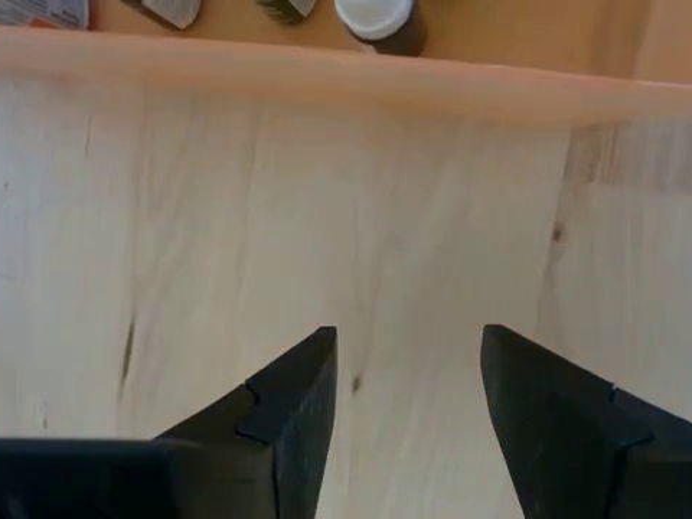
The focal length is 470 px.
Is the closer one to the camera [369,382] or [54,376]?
[369,382]

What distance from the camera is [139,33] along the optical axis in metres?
0.161

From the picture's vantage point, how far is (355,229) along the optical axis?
0.481ft

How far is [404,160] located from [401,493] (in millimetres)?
105

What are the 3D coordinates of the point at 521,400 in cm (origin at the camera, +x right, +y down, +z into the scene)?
(3.1, 2.5, 8.2)

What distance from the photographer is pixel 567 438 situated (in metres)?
0.067

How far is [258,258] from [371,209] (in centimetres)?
4.1

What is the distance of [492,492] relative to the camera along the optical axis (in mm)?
141

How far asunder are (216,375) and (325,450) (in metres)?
0.084

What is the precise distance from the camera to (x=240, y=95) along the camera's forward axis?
154mm

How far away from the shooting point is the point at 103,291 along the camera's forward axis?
0.174m

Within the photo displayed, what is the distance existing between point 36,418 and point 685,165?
0.794ft

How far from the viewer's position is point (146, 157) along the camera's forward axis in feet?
0.541

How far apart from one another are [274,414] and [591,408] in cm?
4.5

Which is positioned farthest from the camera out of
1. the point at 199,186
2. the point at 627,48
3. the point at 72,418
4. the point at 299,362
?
the point at 72,418

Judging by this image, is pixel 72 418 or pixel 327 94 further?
pixel 72 418

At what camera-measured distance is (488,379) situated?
3.89 inches

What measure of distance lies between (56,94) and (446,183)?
0.147 meters

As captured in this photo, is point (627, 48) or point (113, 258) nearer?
point (627, 48)

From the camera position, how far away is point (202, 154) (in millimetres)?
159

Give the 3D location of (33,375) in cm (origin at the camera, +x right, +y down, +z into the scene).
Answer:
(-12.5, 4.6, 18.6)

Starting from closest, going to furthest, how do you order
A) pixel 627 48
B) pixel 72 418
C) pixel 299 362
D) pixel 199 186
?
pixel 299 362 → pixel 627 48 → pixel 199 186 → pixel 72 418

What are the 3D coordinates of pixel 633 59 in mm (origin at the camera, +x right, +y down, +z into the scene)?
(77, -53, 123)
